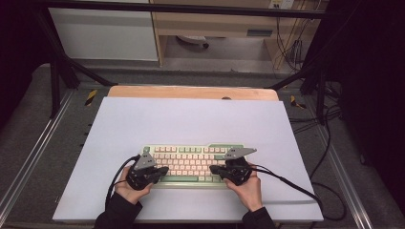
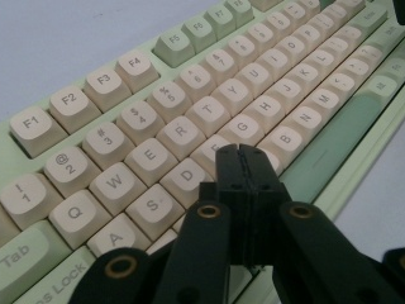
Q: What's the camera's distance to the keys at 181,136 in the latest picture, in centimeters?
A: 13.0cm or so.
